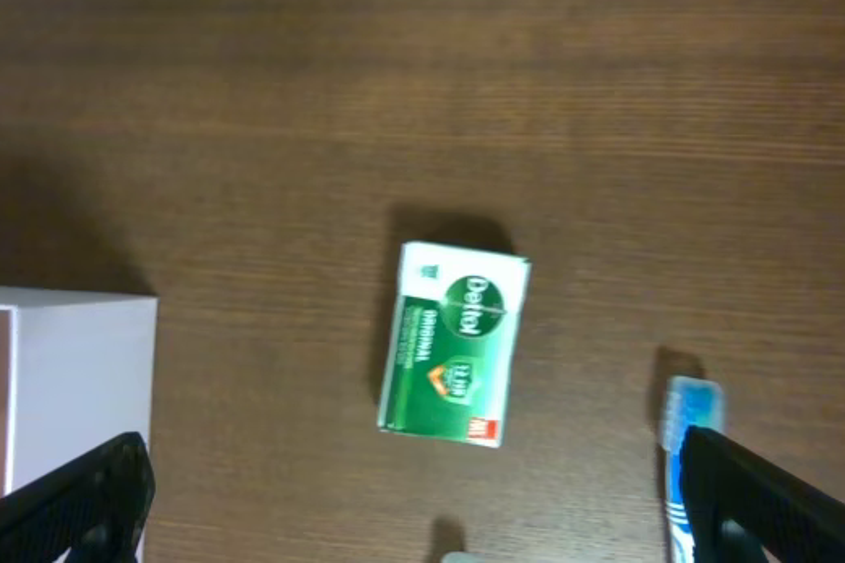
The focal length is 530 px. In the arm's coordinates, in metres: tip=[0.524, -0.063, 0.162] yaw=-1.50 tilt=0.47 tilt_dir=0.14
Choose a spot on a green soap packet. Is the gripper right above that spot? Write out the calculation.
Green soap packet: pixel (463, 284)
Going straight down, the gripper lands at: (415, 359)
Offset right in the picture ≈ 0.021 m
Offset up in the picture ≈ 0.033 m
Picture right, in the arm's axes = (cos(yaw), sin(yaw)) = (cos(-1.50), sin(-1.50)) = (0.071, -0.997)
Picture up, in the arm's axes = (-sin(yaw), cos(yaw)) = (0.997, 0.071)
Move = offset right × picture right + offset up × picture up = 0.021 × (0.071, -0.997) + 0.033 × (0.997, 0.071) = (0.034, -0.019) m
New position = tip + move = (0.524, -0.063) + (0.034, -0.019) = (0.558, -0.082) m
Distance to move = √(0.034² + (-0.019)²) = 0.039 m
Lined up (within 0.02 m)? 0.039 ≥ 0.02, so no
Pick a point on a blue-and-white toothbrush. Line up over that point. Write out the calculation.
Blue-and-white toothbrush: pixel (693, 408)
Going straight down, the gripper lands at: (415, 359)
Offset right in the picture ≈ 0.130 m
Offset up in the picture ≈ -0.024 m
Picture right, in the arm's axes = (cos(yaw), sin(yaw)) = (cos(-1.50), sin(-1.50)) = (0.071, -0.997)
Picture up, in the arm's axes = (-sin(yaw), cos(yaw)) = (0.997, 0.071)
Move = offset right × picture right + offset up × picture up = 0.130 × (0.071, -0.997) + (-0.024) × (0.997, 0.071) = (-0.015, -0.131) m
New position = tip + move = (0.524, -0.063) + (-0.015, -0.131) = (0.509, -0.194) m
Distance to move = √((-0.015)² + (-0.131)²) = 0.132 m
Lined up to begin with (within 0.02 m)? 0.132 ≥ 0.02, so no
